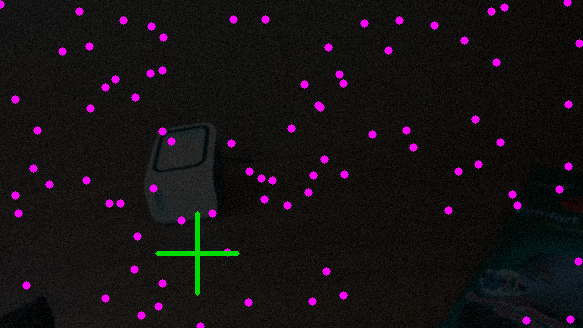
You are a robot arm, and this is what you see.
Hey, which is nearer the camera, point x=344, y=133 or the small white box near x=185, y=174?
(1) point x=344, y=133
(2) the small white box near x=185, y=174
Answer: (2)
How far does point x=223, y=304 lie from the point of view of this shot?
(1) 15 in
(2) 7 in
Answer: (1)
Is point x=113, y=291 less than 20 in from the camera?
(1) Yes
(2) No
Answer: (1)
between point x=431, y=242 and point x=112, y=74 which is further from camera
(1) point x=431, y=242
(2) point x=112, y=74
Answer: (2)
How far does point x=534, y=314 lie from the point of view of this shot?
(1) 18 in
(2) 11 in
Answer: (2)
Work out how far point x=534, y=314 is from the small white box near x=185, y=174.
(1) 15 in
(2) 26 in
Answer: (1)
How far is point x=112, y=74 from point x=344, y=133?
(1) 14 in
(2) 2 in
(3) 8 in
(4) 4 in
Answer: (1)
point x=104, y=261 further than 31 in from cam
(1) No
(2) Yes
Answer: (1)
